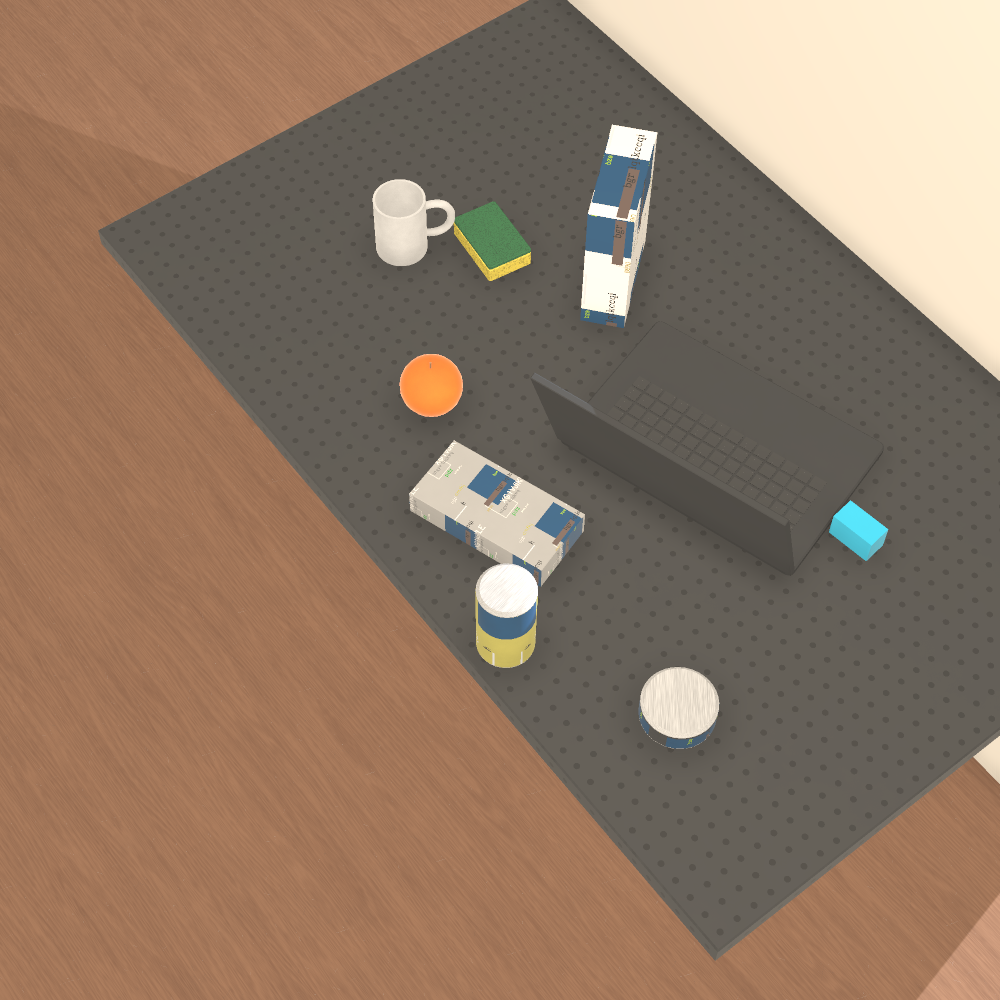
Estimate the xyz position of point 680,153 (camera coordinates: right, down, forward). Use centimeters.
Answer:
(24.0, -46.1, 246.5)

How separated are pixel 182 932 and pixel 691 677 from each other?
3.381ft

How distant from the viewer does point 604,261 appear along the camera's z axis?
2207mm

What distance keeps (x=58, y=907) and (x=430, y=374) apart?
1053 millimetres

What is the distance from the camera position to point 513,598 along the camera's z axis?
195.3 centimetres

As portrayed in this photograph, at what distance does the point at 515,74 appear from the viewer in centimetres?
254.2

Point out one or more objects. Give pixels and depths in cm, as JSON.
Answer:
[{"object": "box", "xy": [496, 512], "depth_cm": 211.1}, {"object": "sponge", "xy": [492, 241], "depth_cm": 234.1}]

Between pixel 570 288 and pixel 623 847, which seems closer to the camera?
pixel 623 847

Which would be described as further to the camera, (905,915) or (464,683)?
(464,683)

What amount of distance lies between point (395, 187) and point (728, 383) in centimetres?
48.6

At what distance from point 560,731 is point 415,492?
32.9cm

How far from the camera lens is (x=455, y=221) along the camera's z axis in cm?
235.9

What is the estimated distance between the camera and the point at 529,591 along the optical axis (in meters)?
1.96

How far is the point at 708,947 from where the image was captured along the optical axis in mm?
1890

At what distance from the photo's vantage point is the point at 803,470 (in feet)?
7.14

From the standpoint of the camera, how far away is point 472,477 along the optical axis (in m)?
2.14

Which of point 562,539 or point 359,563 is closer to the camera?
point 562,539

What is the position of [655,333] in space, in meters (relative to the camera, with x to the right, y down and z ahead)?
(0.192, -0.206, 2.285)
